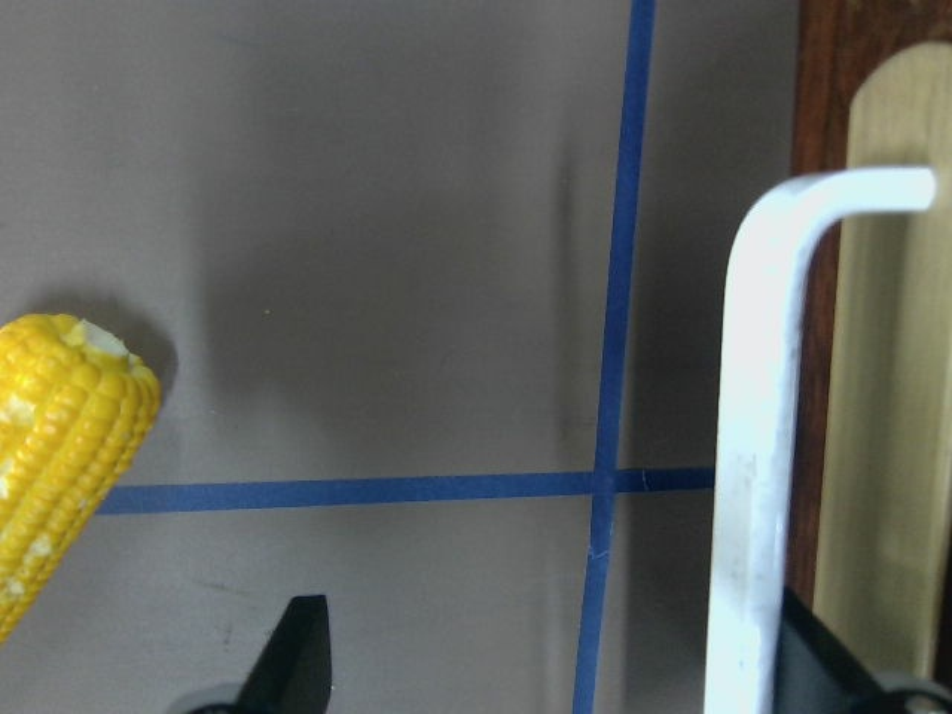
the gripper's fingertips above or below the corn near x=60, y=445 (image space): Below.
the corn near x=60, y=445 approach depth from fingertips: 3 cm.
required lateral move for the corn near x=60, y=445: Left.
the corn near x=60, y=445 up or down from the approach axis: Up.
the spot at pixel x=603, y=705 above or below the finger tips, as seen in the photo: Below.
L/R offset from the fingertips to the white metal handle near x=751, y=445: Right 4 cm.
